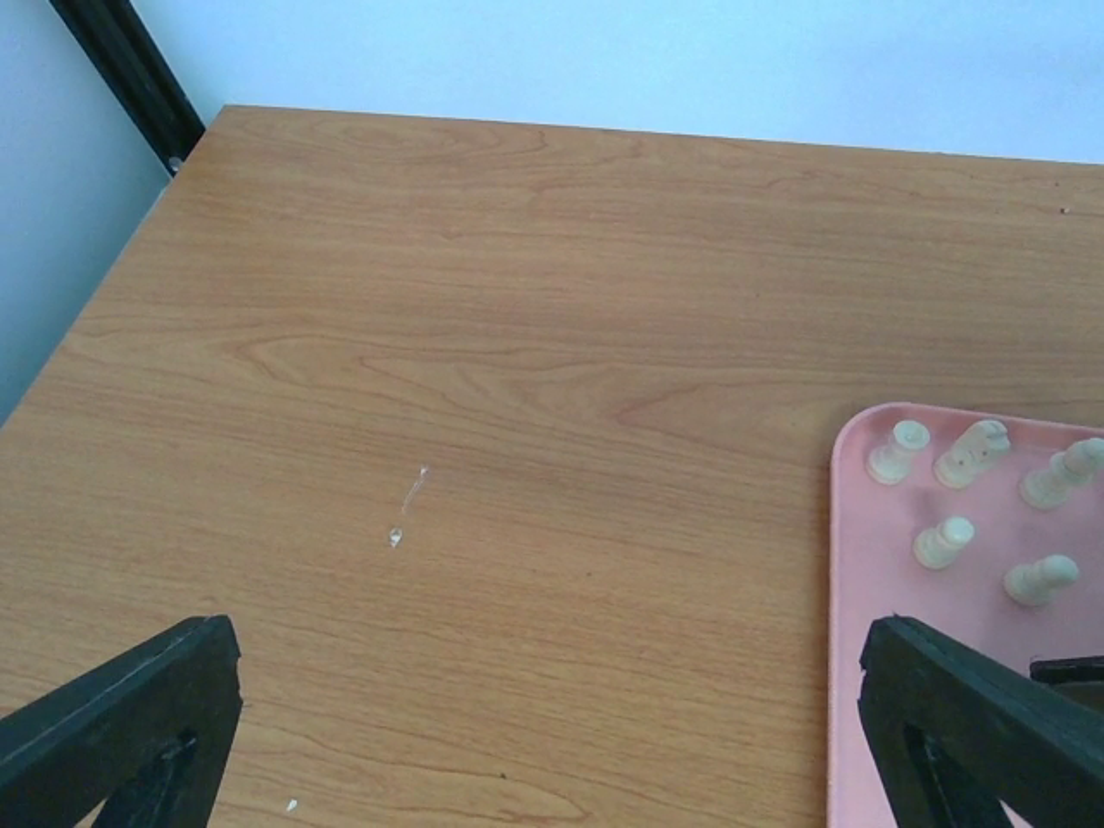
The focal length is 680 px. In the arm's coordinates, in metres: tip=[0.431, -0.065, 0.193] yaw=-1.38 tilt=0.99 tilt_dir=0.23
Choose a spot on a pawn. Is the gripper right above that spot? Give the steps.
Pawn: pixel (1032, 585)
Where the gripper would land: (575, 769)
Error right in the picture ~ 0.176 m
Error up in the picture ~ 0.060 m
Picture right, in the arm's axes = (cos(yaw), sin(yaw)) = (cos(-1.38), sin(-1.38)) = (0.190, -0.982)
Picture up, in the arm's axes = (-sin(yaw), cos(yaw)) = (0.982, 0.190)
Move = error right * picture right + error up * picture up = 0.176 * (0.190, -0.982) + 0.060 * (0.982, 0.190) = (0.092, -0.161) m
New position = tip + move = (0.431, -0.065) + (0.092, -0.161) = (0.523, -0.226) m
Distance to move = sqrt(0.092**2 + (-0.161)**2) = 0.185 m
Lined up (within 0.02 m)? 0.185 >= 0.02, so no
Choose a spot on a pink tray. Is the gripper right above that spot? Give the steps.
Pink tray: pixel (880, 578)
Where the gripper would land: (575, 769)
Error right in the picture ~ 0.124 m
Error up in the picture ~ 0.069 m
Picture right, in the arm's axes = (cos(yaw), sin(yaw)) = (cos(-1.38), sin(-1.38)) = (0.190, -0.982)
Picture up, in the arm's axes = (-sin(yaw), cos(yaw)) = (0.982, 0.190)
Move = error right * picture right + error up * picture up = 0.124 * (0.190, -0.982) + 0.069 * (0.982, 0.190) = (0.091, -0.109) m
New position = tip + move = (0.431, -0.065) + (0.091, -0.109) = (0.522, -0.174) m
Distance to move = sqrt(0.091**2 + (-0.109)**2) = 0.142 m
Lined up (within 0.02 m)? 0.142 >= 0.02, so no
